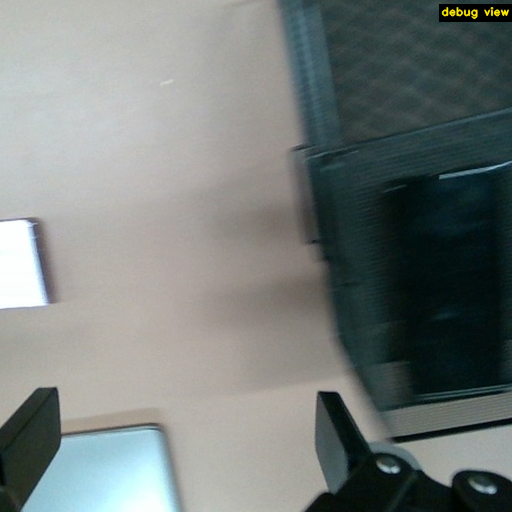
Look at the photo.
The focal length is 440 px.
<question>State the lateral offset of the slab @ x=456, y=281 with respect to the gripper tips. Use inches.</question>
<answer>Right by 6.6 inches</answer>
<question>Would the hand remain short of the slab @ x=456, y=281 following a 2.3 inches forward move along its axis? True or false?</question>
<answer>True</answer>
